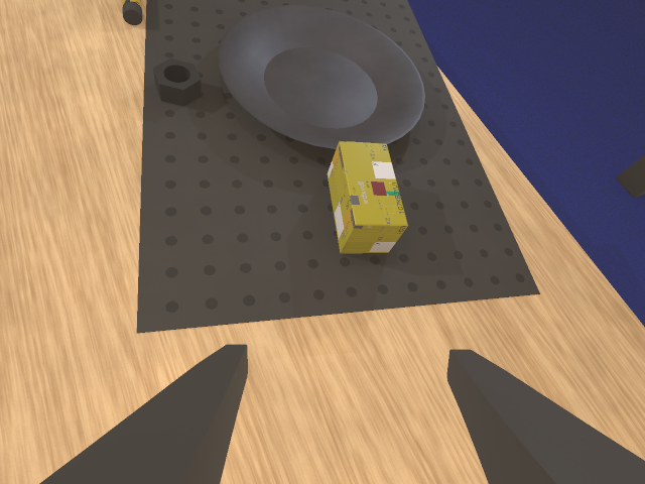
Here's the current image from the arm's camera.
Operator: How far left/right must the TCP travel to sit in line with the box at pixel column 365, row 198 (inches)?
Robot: For the box at pixel column 365, row 198: 1.0 inches to the right.
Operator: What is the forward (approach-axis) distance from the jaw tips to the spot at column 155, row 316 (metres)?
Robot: It's 0.151 metres.
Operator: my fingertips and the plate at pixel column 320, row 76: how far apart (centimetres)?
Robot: Around 39.8 centimetres, I'd say.
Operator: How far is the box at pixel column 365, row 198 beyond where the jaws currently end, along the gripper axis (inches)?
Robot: Estimated 8.3 inches.
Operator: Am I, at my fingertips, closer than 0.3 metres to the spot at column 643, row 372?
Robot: no
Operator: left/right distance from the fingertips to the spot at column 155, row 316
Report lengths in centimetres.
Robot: It comes to 12.9 centimetres to the left.
